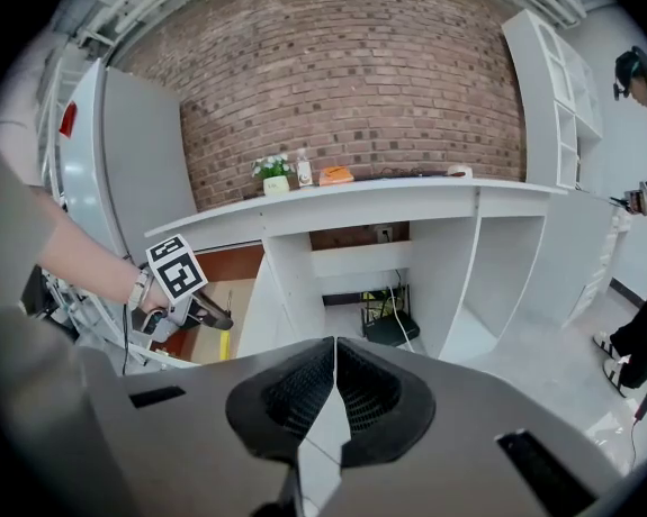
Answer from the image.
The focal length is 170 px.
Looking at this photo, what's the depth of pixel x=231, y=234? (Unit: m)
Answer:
It's 0.380 m away.
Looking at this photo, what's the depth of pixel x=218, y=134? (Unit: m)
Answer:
It's 0.752 m away.
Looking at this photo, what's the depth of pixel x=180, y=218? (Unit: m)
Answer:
It's 0.755 m away.
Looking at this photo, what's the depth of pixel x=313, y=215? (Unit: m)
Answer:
It's 0.355 m away.
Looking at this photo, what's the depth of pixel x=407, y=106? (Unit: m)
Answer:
It's 0.623 m away.
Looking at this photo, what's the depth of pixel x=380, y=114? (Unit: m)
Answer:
It's 0.662 m away.
